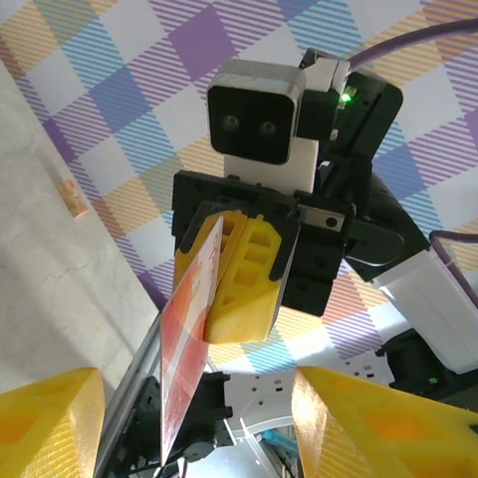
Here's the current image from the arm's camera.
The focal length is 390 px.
Query: Quick one: lateral offset from the jaws to the card at x=187, y=349, in inches?
Result: 0.1 inches to the left.
Query: Would the gripper still be short of the card at x=187, y=349 after advancing 0.8 inches in the direction it points?
Result: Yes.
